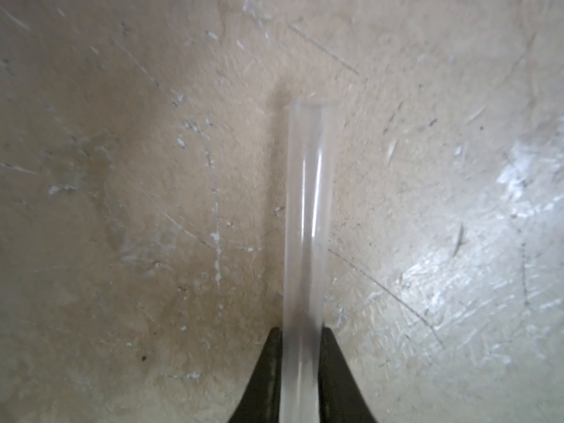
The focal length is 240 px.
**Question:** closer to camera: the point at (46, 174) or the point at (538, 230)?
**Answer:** Pretty sure it's the point at (538, 230).

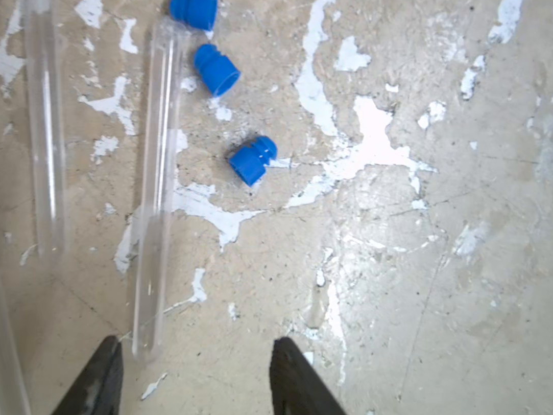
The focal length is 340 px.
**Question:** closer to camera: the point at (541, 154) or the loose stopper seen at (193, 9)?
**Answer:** Pretty sure it's the loose stopper seen at (193, 9).

